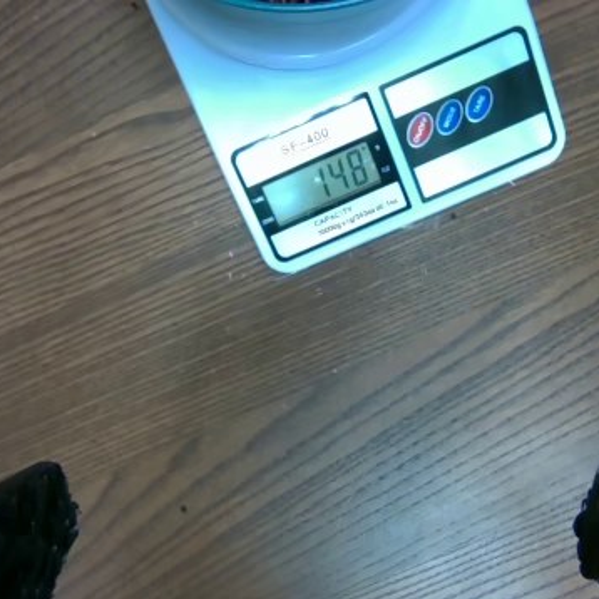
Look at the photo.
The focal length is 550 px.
How much more must the gripper move forward for its fingers to be level with the scale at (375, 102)?
Answer:
about 0.188 metres
Sideways distance, fingertips to the scale?
Answer:
right: 0.017 metres
Is the scale higher or lower than the gripper's aim point in the wrist camera, and by what distance?
Answer:
up: 0.046 metres
